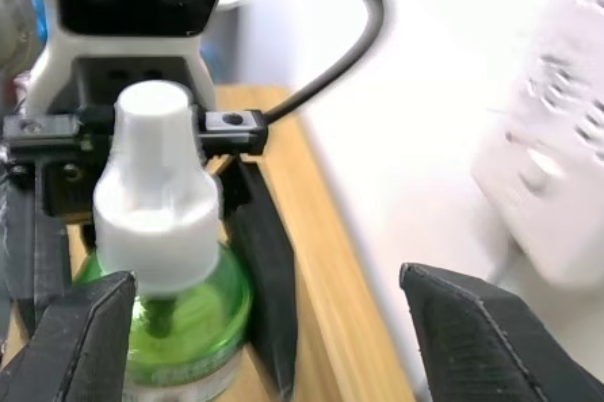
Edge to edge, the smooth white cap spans 2.7 centimetres.
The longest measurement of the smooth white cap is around 4.8 centimetres.
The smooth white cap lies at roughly 11.3 centimetres from the camera.
